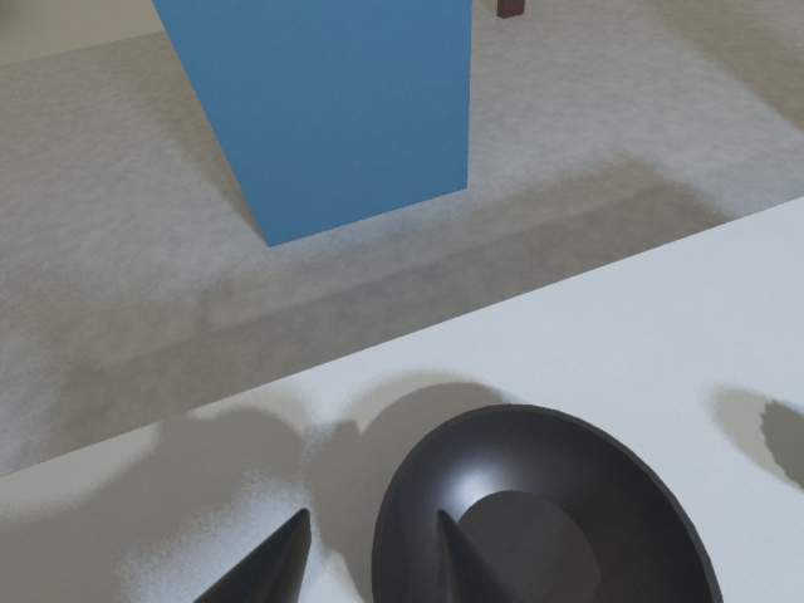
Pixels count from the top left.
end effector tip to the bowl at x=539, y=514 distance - 3 inches
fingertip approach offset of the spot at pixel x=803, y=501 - 2 inches
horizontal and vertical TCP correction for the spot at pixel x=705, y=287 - right: 7 inches; up: 2 inches
